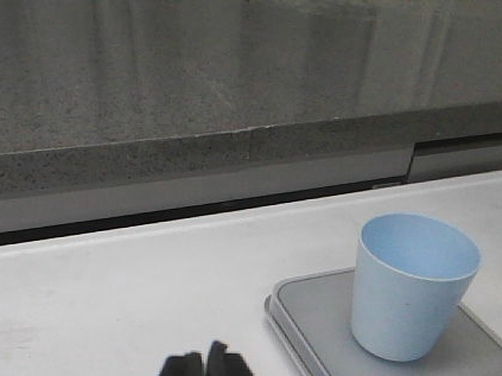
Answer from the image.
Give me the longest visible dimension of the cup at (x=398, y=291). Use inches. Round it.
4
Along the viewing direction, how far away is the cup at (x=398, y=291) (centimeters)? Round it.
36
